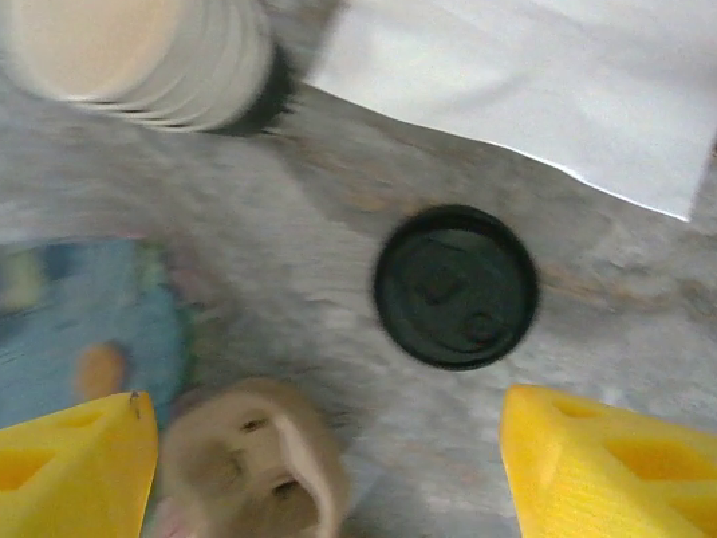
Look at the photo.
Question: Give me the range from the camera to the black lid at (456, 279). Measure in centimetres. Tell me briefly.
Answer: Somewhere near 27.0 centimetres.

Question: Give me the range from the camera to the white paper. Measure in centimetres. Tell me briefly.
Answer: Somewhere near 27.9 centimetres.

Question: How wide should I open the fingers to get around the black lid at (456, 279)? Measure in centimetres. Answer in a sentence.
Answer: That'd be about 8.4 centimetres.

